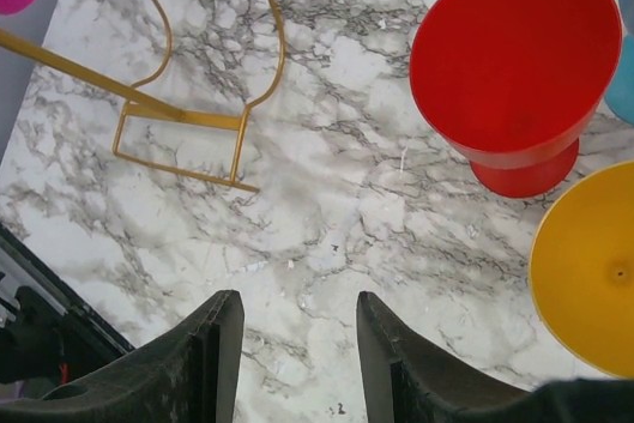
Should the TCP slide left or right to align with the marble?
a. left
b. right
b
What's the camera depth reading for the marble?
a. 773 mm
b. 399 mm
b
